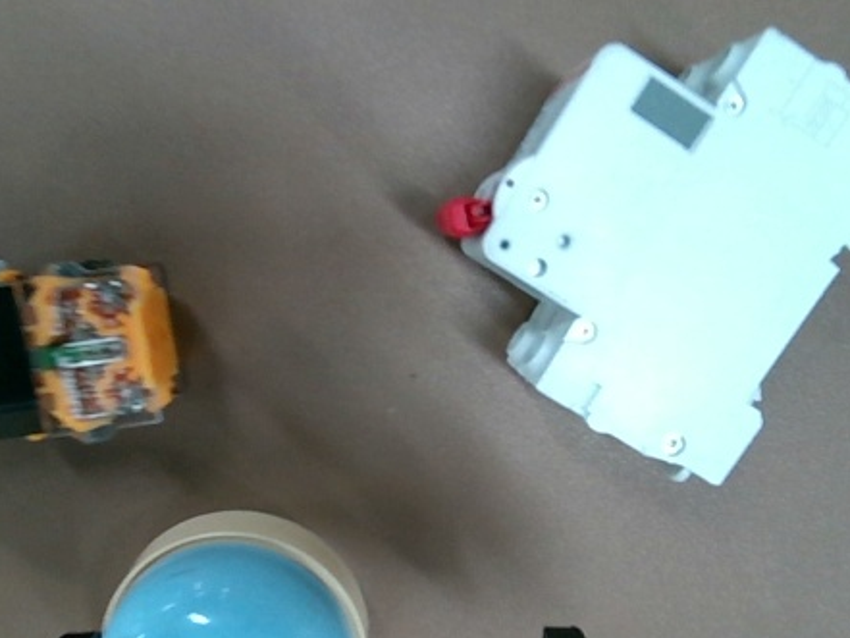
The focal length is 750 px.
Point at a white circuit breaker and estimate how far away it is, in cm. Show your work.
Position in the image: (673, 218)
Opposite edges: (547, 395), (796, 45)
Span in pixels = √((796 − 547)² + (395 − 45)²) = 430 px
Actual span ≈ 7.6 cm
Depth = focal length × actual span ÷ span in pixels = 750 × 7.6 ÷ 430 = 13.3 cm
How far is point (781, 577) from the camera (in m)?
0.186
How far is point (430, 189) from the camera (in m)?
0.169
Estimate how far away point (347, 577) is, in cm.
18.0
